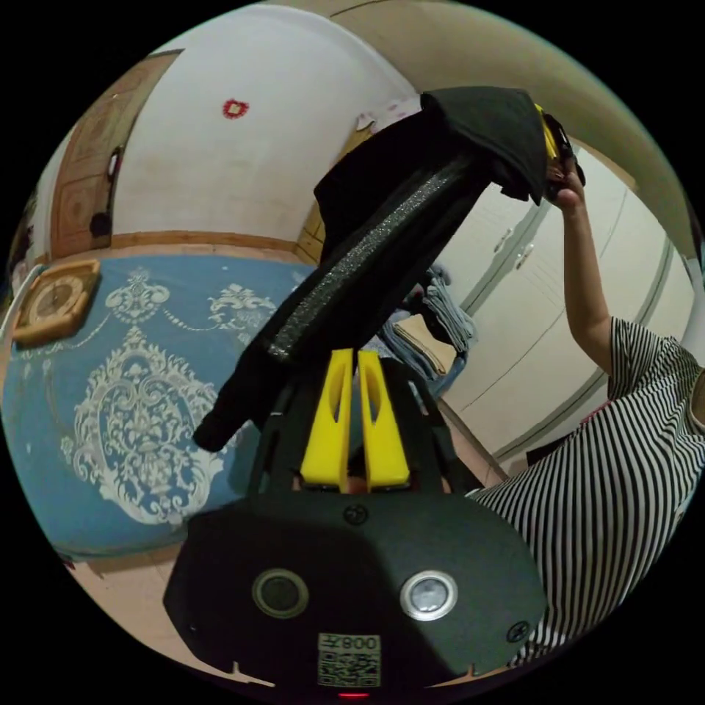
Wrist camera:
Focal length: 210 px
less depth (point 483,348 vs point 202,385): Point 202,385.
true distance point 202,385 to point 293,464: 0.4 metres.
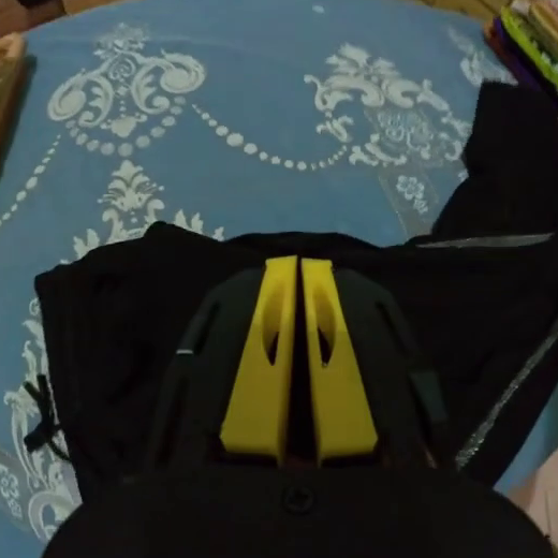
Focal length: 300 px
less depth (point 201,284 vs point 307,156): Point 201,284.
true distance point 82,338 to point 383,77: 0.5 metres.
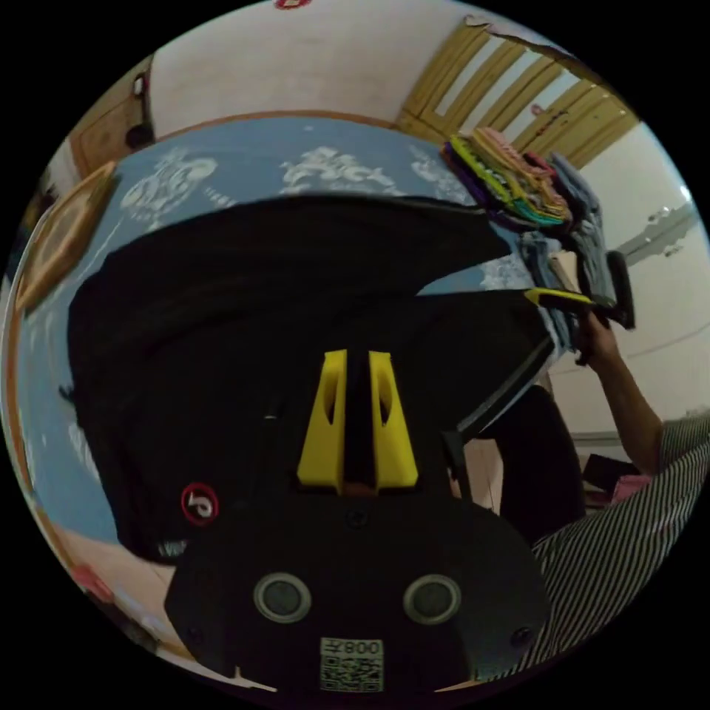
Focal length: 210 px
less depth (point 271,312 vs point 441,379): Point 271,312.
true distance point 328,208 to point 271,312: 0.2 metres.
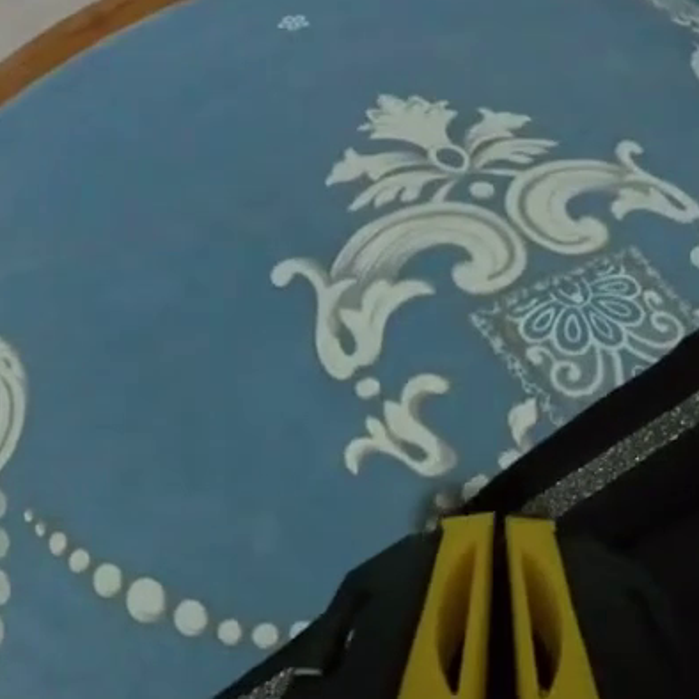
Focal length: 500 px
true distance point 61,634 to point 373,227: 0.2 metres.
